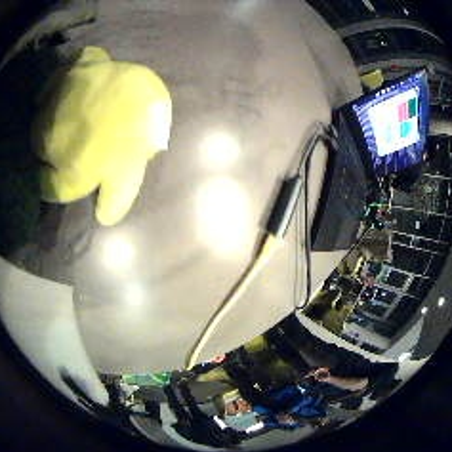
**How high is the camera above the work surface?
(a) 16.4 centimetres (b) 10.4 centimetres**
b

